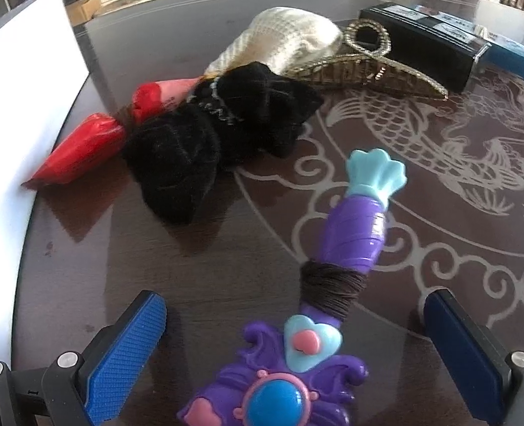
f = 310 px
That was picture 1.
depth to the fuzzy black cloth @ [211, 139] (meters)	0.137
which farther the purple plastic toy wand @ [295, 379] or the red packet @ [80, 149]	red packet
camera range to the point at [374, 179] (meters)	0.114
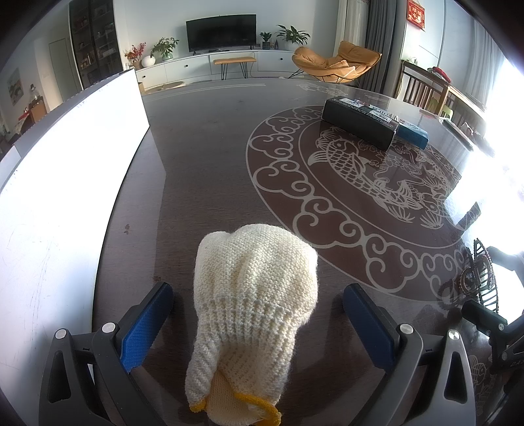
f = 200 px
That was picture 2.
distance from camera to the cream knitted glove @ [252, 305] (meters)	0.073
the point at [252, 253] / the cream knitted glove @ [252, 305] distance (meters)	0.021
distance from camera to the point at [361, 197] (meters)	0.158
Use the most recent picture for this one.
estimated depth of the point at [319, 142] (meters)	0.208
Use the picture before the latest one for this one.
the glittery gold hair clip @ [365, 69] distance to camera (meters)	0.178
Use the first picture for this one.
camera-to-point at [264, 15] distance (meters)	0.184
